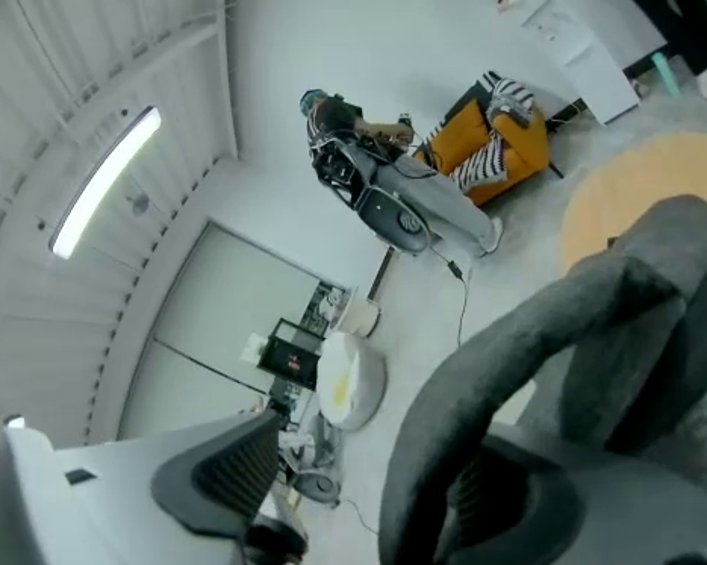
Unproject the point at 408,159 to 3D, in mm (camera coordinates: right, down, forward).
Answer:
(277, -642, 1109)

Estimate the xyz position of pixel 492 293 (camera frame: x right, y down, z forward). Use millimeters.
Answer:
(770, 46, 1140)

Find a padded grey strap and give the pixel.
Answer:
(492, 376)

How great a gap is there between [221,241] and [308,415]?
251.0 cm

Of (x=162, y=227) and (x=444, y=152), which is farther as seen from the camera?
(x=162, y=227)

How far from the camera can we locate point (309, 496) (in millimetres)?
1381

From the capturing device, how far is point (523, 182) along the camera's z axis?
1277 mm

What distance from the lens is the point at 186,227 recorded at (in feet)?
8.466

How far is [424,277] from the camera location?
2012 mm

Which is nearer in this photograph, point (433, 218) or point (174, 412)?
point (433, 218)

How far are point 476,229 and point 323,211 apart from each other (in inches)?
91.75

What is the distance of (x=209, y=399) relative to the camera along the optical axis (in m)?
2.428

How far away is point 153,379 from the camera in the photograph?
2272mm

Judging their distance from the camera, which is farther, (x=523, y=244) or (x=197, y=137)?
(x=197, y=137)

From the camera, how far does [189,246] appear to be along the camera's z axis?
8.458 ft

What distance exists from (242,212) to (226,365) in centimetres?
201.0

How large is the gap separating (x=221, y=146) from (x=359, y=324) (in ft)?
9.745

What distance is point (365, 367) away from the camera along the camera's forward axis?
167.5 centimetres
